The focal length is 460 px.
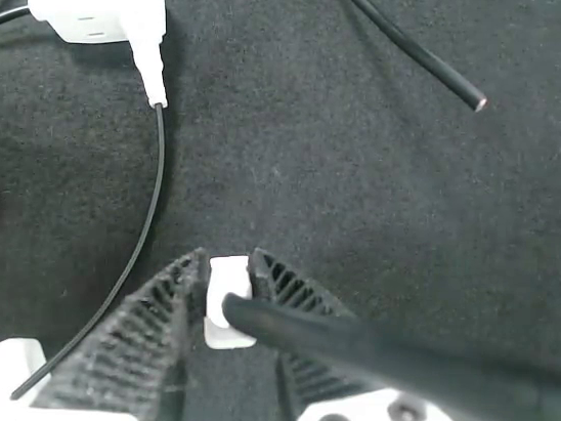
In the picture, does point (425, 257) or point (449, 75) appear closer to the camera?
point (449, 75)

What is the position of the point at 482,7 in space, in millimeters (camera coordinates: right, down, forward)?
(97, -98, 227)

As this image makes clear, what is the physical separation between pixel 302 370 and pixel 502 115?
172 millimetres

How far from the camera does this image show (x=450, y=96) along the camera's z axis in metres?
0.215

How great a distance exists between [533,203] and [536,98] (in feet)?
0.165

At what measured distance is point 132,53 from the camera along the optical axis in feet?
0.692

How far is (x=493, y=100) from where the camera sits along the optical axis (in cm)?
21.5

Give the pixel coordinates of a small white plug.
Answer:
(220,324)

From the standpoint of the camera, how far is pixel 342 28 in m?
0.221

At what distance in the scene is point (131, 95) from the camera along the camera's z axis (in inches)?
8.11

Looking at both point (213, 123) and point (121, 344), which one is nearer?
point (121, 344)

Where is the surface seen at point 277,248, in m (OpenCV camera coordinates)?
(-0.001, 0.016, 0.193)

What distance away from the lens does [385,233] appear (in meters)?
0.197

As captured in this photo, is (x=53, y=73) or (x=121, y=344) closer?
(x=121, y=344)

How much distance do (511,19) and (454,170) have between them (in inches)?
3.32

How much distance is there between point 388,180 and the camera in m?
0.203

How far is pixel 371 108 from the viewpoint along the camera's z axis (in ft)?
0.693
